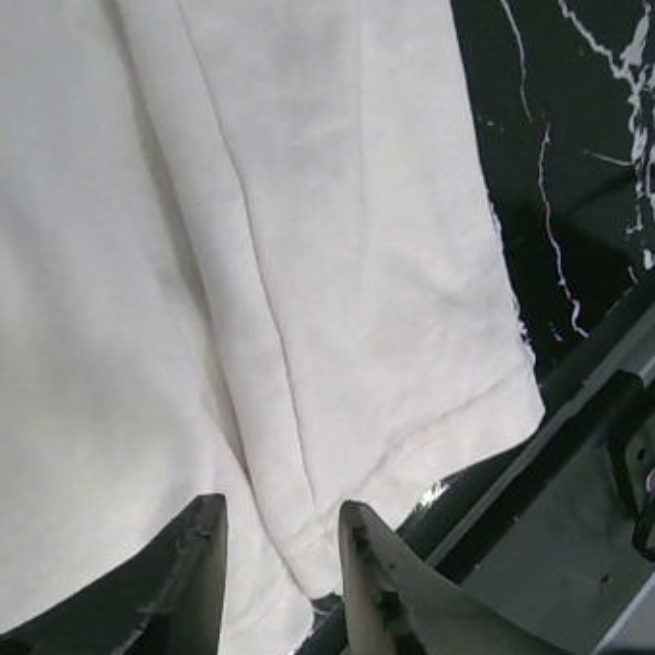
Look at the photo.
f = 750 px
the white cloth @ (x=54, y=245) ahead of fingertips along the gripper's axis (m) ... 0.06
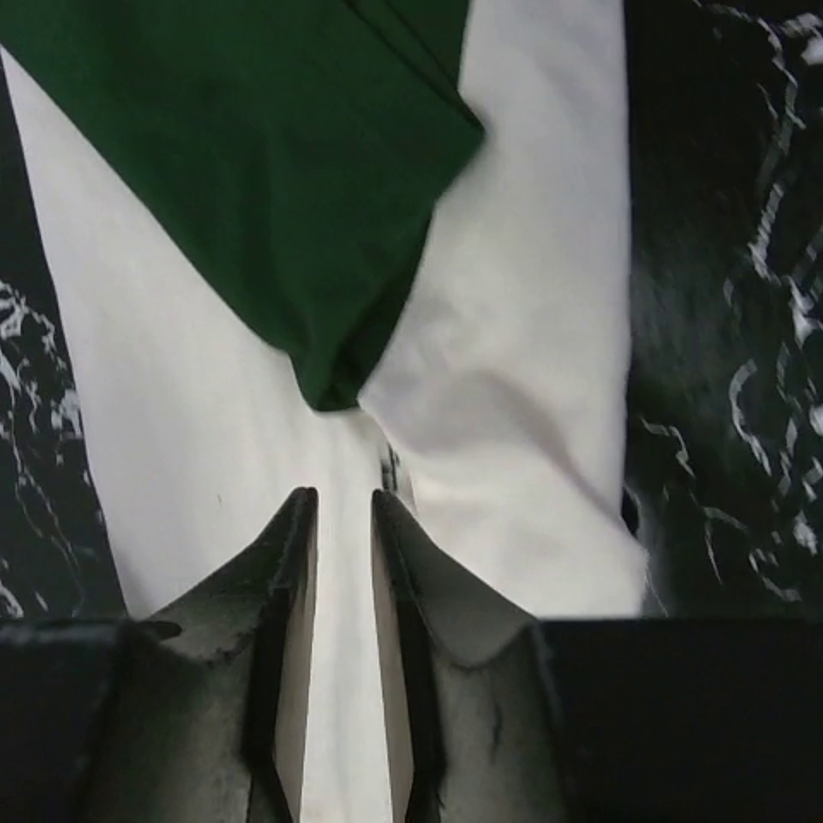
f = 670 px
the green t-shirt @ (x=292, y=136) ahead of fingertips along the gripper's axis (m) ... 0.14
